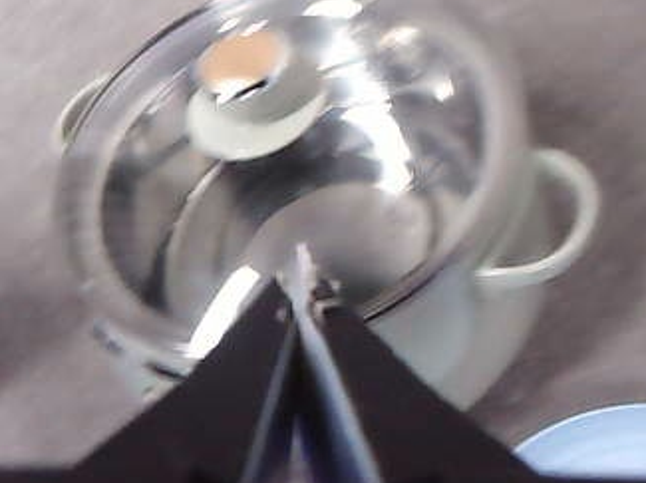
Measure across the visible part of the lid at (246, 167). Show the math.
True size ≈ 23.5 cm
Edge pixels: (58, 217), (519, 96)
Size in pixels = √((519 − 58)² + (217 − 96)²) = 477 px
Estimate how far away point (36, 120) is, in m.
0.718
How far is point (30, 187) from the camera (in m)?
0.669
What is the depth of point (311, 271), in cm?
14.5
